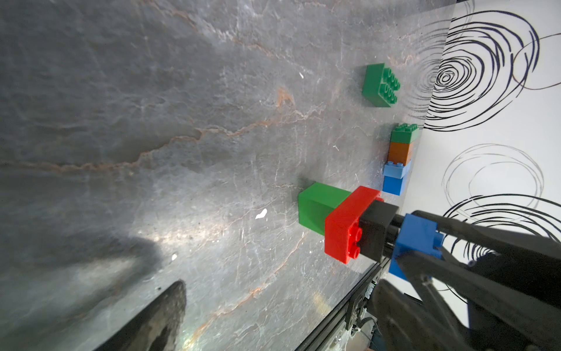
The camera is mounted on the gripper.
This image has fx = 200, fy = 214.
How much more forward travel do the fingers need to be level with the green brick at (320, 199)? approx. 8 centimeters
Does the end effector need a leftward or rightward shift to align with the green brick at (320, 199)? right
